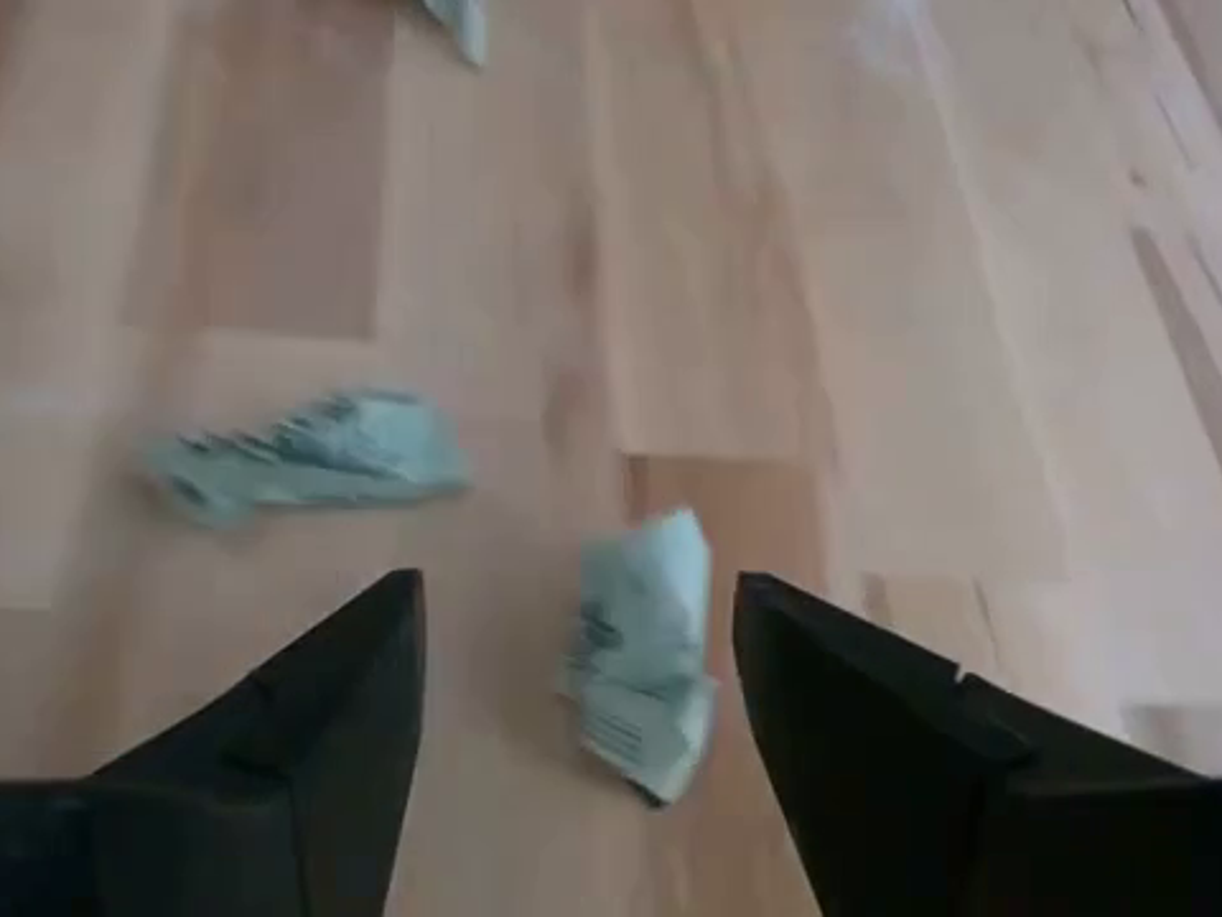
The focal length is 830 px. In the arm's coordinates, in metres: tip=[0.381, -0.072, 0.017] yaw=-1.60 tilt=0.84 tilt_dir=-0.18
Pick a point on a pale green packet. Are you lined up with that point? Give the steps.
Pale green packet: at (637, 678)
Where the gripper would land if it went straight down: (551, 651)
Gap right in the image ≈ 0.012 m
Gap up in the image ≈ -0.005 m
Image right, in the arm's axes = (cos(yaw), sin(yaw)) = (cos(-1.60), sin(-1.60)) = (-0.029, -1.000)
Image up, in the arm's axes = (-sin(yaw), cos(yaw)) = (1.000, -0.029)
Move = gap right × image right + gap up × image up = 0.012 × (-0.029, -1.000) + (-0.005) × (1.000, -0.029) = (-0.005, -0.012) m
Goal = tip + move = (0.381, -0.072) + (-0.005, -0.012) = (0.376, -0.084) m
Length of the move = √((-0.005)² + (-0.012)²) = 0.013 m
Lined up (within 0.02 m)? 0.013 < 0.02, so yes
